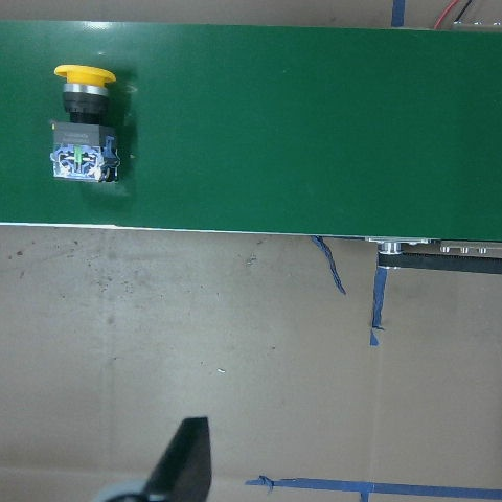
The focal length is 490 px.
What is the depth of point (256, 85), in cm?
35.7
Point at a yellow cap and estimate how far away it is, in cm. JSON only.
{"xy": [88, 75], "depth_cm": 34.4}
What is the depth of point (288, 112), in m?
0.359
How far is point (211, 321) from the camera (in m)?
0.448
